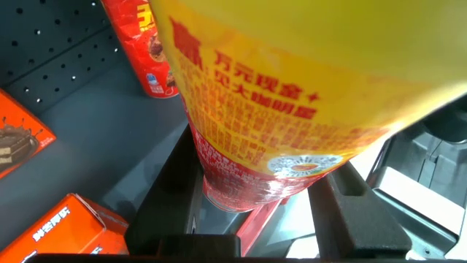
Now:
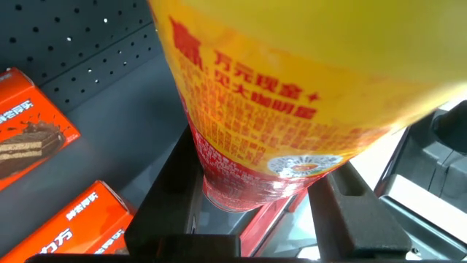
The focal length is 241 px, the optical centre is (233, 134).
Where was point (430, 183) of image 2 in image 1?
[420, 173]
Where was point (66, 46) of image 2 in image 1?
[34, 40]
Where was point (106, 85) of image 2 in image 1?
[83, 82]
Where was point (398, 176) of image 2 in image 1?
[388, 168]
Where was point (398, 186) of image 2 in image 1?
[388, 178]
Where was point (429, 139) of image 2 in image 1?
[418, 131]
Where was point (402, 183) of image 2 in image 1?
[392, 175]
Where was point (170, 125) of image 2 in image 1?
[154, 124]
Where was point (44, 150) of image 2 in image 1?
[15, 156]
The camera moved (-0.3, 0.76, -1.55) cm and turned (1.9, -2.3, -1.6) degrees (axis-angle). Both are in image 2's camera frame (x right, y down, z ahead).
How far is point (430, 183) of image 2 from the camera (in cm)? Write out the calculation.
In image 1: (420, 173)
Lens distortion: small
Without the rotation = (420, 173) rotated by (-1.9, 2.3, 1.6) degrees = (436, 188)
Parallax in x = 436 − 430 = 6 px, too small to triangulate
Depth by eye ≈ 41.3 cm
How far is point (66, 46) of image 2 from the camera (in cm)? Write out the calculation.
In image 1: (34, 40)
Lens distortion: small
Without the rotation = (34, 40) rotated by (-1.9, 2.3, 1.6) degrees = (54, 47)
Parallax in x = 54 − 66 = -12 px
Pixels from centre = 54 − 233 = -179 px
Depth = (focal length × move right − pixels from centre × move ahead) ÷ parallax = (241 × (-0.3) − (-179) × (-1.55)) ÷ (-12) = (-72.3 − 277.45) ÷ (-12) = -349.75 ÷ (-12) = 29.1 cm
